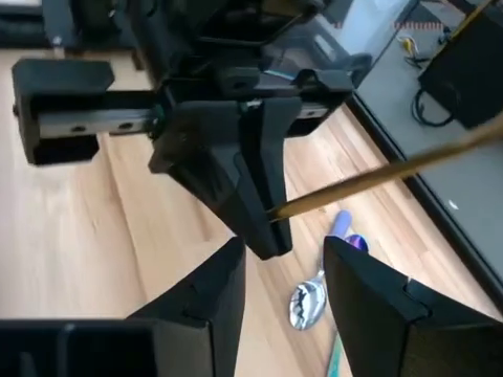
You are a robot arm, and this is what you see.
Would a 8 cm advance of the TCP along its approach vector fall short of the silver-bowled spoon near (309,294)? yes
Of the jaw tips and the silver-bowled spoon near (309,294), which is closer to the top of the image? the jaw tips
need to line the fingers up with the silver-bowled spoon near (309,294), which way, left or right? right
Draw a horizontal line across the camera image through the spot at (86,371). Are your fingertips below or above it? above
